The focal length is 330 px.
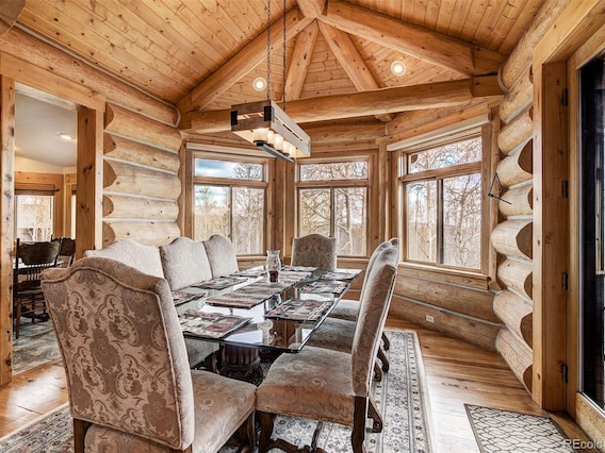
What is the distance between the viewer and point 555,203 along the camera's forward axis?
2.31 m

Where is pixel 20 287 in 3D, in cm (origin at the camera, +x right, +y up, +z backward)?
(-331, -72, -373)

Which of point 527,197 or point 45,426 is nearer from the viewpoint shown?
point 45,426

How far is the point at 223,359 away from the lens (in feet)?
7.29

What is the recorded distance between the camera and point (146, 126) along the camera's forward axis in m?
4.00

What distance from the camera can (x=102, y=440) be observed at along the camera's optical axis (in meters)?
1.24

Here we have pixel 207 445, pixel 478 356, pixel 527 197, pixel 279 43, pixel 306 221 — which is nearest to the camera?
pixel 207 445

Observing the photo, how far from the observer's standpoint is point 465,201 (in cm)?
401

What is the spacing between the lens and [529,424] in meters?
2.18

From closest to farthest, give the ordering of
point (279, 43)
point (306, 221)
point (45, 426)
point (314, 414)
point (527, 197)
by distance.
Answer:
point (314, 414)
point (45, 426)
point (527, 197)
point (279, 43)
point (306, 221)

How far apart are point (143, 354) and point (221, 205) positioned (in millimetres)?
4220

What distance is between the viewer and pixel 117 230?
364 centimetres

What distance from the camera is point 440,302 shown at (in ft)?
13.3

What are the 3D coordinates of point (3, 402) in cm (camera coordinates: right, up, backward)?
(-216, -127, -229)

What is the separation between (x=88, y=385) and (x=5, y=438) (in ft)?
4.43

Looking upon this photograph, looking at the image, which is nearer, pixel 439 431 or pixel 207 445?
pixel 207 445

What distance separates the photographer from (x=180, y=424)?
1.12 m

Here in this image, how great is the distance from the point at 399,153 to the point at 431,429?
11.8 feet

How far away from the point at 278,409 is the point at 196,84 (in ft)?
13.8

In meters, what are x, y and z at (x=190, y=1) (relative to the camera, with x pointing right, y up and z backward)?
(-1.11, 2.22, -3.19)

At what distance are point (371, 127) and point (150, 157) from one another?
10.4 ft

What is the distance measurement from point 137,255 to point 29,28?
223 centimetres
